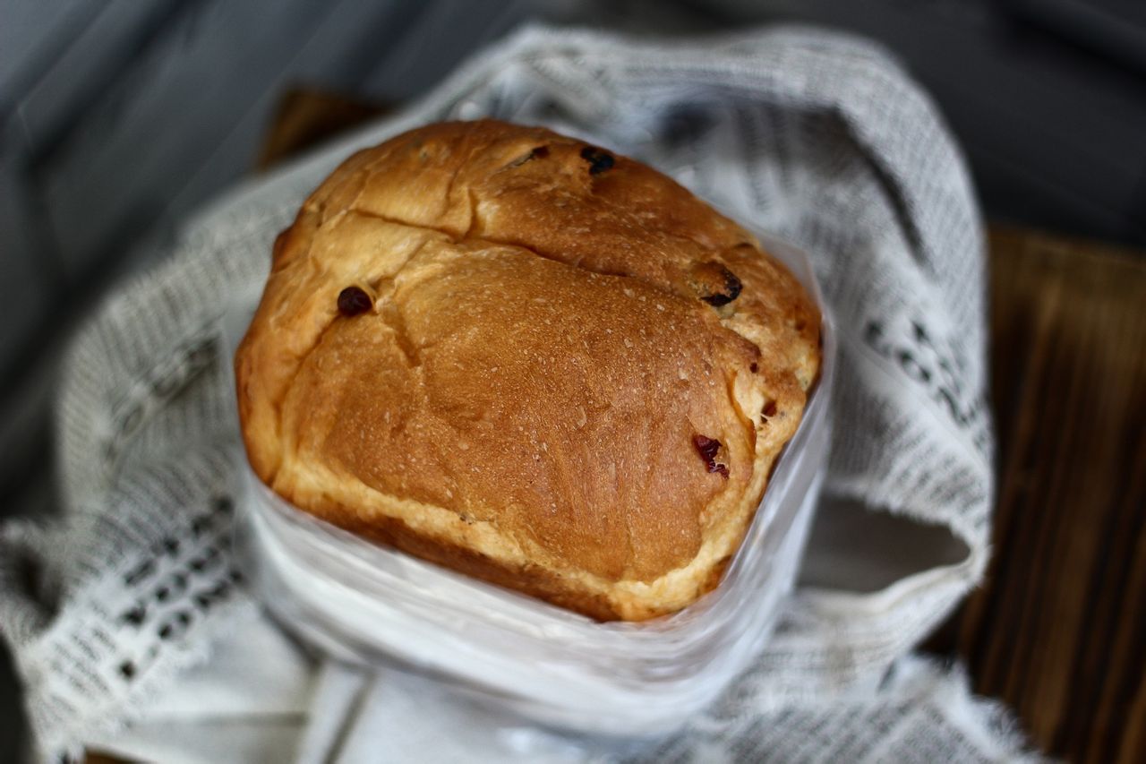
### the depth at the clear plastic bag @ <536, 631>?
47.0cm

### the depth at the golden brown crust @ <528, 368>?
43.4cm

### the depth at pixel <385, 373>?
44.2cm

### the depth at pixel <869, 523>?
56.3cm

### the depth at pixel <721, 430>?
44.5cm

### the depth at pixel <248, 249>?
61.7cm

